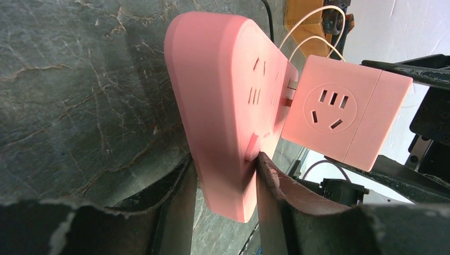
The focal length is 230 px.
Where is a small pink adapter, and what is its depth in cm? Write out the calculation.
Pixel: (349, 96)
Edge pixels: (329, 157), (361, 66)
Span in the image = √((361 - 329)² + (157 - 66)²) = 96 px
Physical span ≈ 5.7 cm
Depth = focal length × physical span / span in the image = 230 × 5.7 / 96 = 13.7 cm
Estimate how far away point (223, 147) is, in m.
0.108
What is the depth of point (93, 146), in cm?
10.2
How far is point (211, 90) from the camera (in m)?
0.087
